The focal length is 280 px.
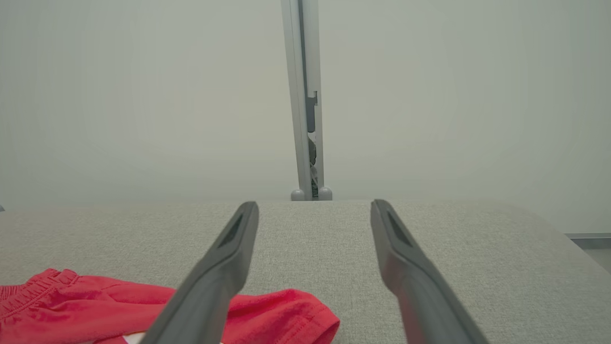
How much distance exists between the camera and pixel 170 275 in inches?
12.50

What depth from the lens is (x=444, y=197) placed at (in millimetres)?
763

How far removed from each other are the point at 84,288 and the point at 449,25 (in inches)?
29.44

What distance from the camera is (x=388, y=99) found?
67.0cm

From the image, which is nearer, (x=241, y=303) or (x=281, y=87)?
(x=241, y=303)

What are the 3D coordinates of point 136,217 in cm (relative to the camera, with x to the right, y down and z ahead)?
(-28.4, 7.6, 47.0)

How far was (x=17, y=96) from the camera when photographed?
711 millimetres

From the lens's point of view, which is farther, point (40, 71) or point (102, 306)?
point (40, 71)

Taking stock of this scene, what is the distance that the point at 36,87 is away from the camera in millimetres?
699

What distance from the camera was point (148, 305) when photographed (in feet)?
0.826

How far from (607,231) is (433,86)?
0.703 m

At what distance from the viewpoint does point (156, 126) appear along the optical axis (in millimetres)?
731

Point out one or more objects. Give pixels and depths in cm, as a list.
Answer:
- garment (61,320): 23.7 cm

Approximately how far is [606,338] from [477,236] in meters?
0.159

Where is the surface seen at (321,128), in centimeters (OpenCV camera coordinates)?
(4.0, -11.1, 71.9)

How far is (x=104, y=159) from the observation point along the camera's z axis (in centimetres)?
77.7

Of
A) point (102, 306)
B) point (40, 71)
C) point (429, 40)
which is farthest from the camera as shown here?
point (40, 71)

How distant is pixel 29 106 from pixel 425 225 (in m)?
0.977
